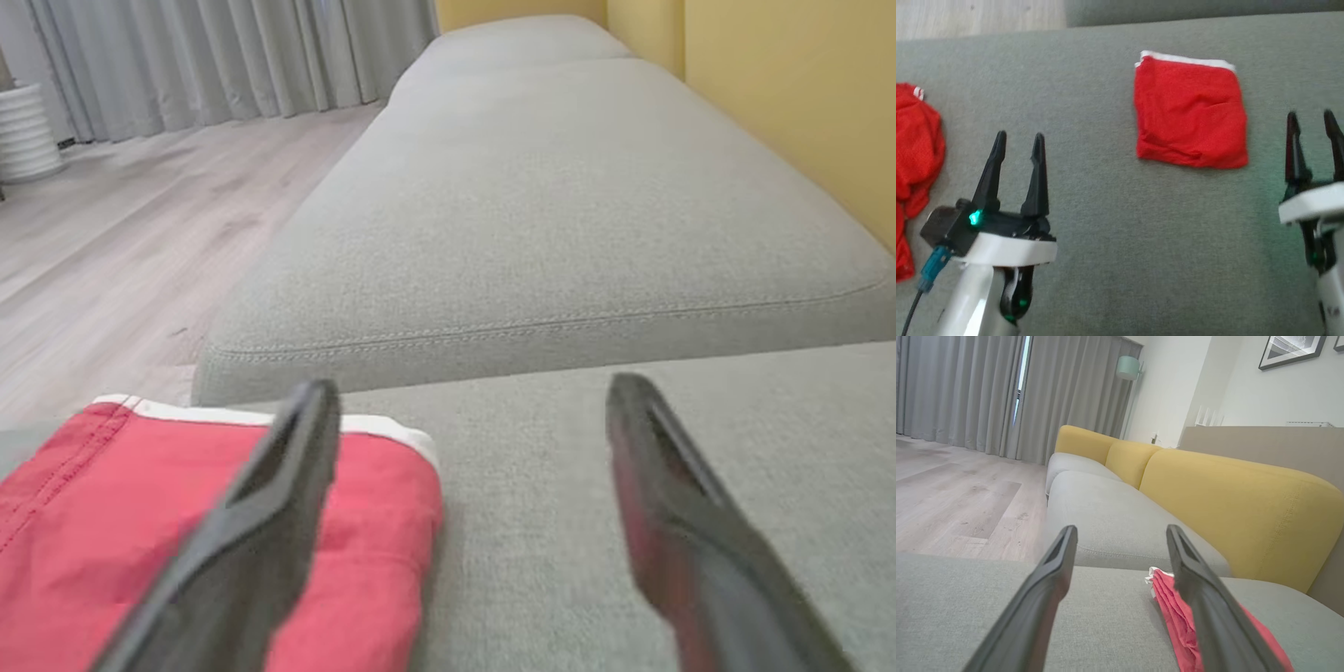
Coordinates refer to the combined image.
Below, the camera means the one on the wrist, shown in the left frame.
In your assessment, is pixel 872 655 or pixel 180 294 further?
pixel 180 294

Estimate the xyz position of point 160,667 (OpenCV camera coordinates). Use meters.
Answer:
(-0.026, 0.030, 0.065)

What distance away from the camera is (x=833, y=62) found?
2.224ft

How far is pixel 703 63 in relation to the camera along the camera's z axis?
1.228 meters

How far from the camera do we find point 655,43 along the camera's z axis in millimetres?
1522

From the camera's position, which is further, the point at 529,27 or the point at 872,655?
the point at 529,27

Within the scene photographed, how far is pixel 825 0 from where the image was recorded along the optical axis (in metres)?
0.697

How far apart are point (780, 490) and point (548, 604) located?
0.327 feet

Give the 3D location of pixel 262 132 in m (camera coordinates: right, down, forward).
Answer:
(-0.801, -0.882, 3.198)

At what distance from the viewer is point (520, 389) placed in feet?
1.232

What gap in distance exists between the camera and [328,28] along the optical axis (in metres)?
3.413

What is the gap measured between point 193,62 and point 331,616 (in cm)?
376.9

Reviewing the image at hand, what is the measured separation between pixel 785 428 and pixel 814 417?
17 mm

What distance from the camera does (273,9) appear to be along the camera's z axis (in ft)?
11.099

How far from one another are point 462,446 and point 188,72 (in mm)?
3681

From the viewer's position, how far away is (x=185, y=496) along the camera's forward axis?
9.63 inches

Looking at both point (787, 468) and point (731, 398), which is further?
point (731, 398)
